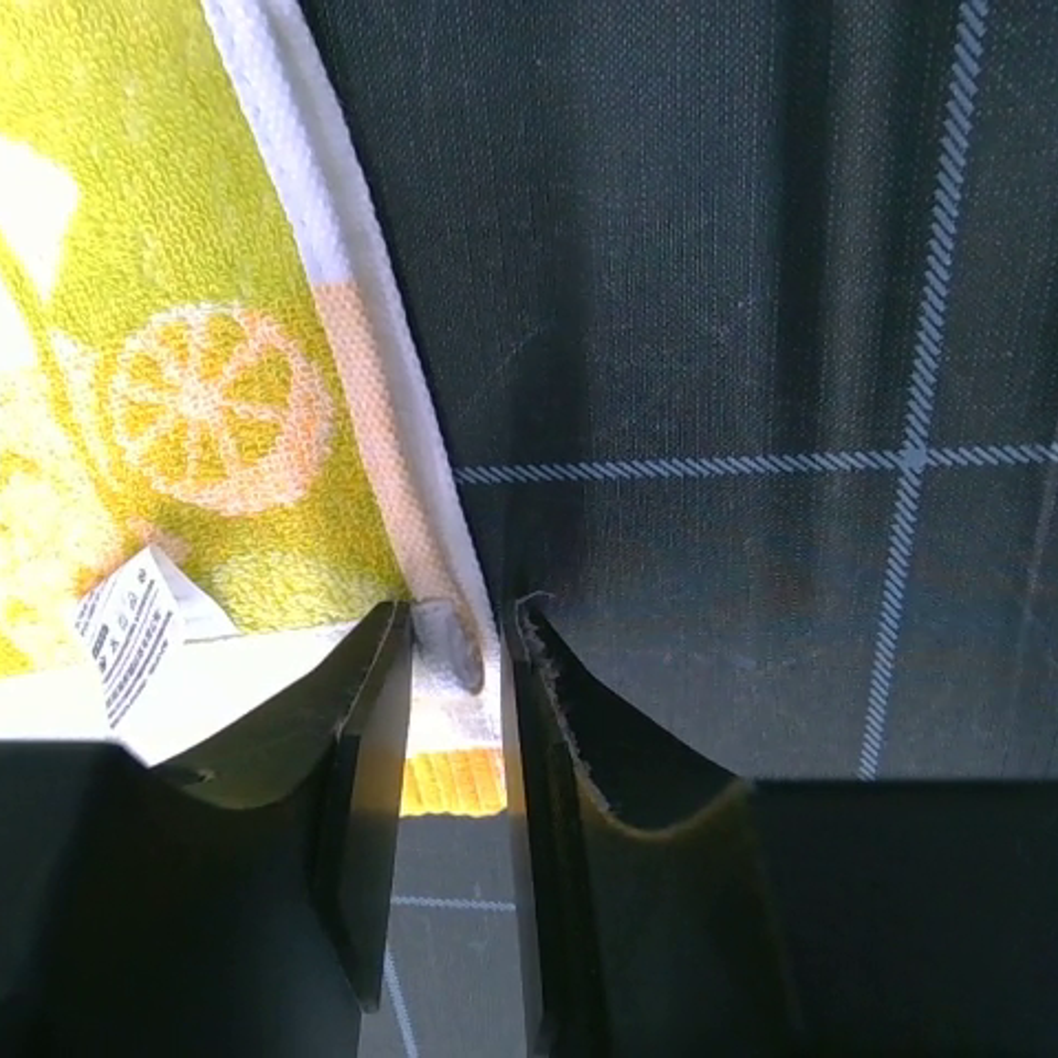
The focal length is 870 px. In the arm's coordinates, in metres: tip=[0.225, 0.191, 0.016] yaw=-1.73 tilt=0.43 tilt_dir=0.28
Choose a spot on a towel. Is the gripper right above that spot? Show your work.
Towel: pixel (84, 320)
Where the gripper would land: (453, 628)
Gap right in the picture ≈ -0.056 m
Gap up in the picture ≈ 0.053 m
Picture right, in the arm's axes = (cos(yaw), sin(yaw)) = (cos(-1.73), sin(-1.73)) = (-0.159, -0.987)
Picture up, in the arm's axes = (-sin(yaw), cos(yaw)) = (0.987, -0.159)
Move = gap right · picture right + gap up · picture up = -0.056 · (-0.159, -0.987) + 0.053 · (0.987, -0.159) = (0.061, 0.047) m
Target = tip + move = (0.225, 0.191) + (0.061, 0.047) = (0.286, 0.238) m
Distance to move = √(0.061² + 0.047²) = 0.077 m
Lined up (within 0.02 m)? 0.077 ≥ 0.02, so no
